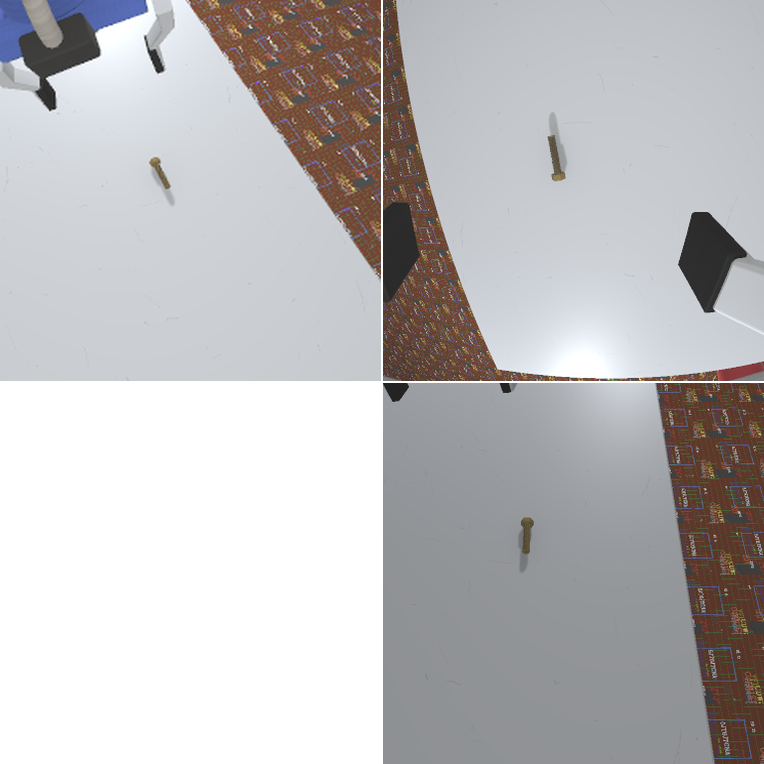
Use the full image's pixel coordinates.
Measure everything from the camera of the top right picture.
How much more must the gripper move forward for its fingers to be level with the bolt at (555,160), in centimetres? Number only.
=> 19.6
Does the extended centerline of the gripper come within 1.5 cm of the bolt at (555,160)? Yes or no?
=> no
